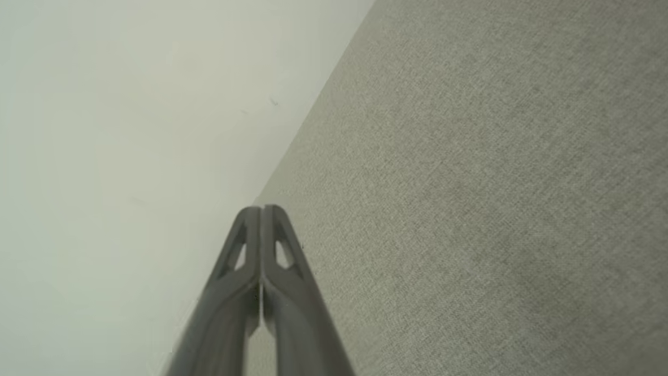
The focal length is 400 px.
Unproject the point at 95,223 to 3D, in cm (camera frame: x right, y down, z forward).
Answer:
(-41.7, 6.1, 64.3)

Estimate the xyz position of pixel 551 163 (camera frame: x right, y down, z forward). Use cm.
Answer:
(9.4, -1.0, 18.8)

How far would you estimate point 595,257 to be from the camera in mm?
159

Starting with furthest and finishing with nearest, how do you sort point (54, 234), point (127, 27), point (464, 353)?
point (54, 234) > point (127, 27) > point (464, 353)

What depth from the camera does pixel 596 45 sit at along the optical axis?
19.2 centimetres

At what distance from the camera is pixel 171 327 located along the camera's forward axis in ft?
2.593

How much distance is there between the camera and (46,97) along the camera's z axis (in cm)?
53.1

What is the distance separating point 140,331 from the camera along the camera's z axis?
0.785 meters

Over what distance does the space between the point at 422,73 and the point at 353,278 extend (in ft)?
0.508

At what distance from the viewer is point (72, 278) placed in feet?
2.269

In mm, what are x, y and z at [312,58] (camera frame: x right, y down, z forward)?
(-32, -187, 585)

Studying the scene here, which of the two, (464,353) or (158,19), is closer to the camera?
(464,353)

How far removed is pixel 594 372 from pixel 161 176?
61.4 cm

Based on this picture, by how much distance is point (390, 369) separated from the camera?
8.43 inches

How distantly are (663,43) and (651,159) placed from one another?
0.048m

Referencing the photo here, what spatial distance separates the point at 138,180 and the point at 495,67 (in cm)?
56.4

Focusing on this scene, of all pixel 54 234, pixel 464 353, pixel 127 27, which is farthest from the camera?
pixel 54 234

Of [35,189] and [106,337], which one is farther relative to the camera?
[106,337]

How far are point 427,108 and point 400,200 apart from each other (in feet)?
0.215

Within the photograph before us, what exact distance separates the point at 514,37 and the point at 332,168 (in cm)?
17.8

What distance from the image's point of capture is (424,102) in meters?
0.284

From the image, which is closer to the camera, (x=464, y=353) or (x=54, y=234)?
(x=464, y=353)

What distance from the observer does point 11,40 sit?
486mm
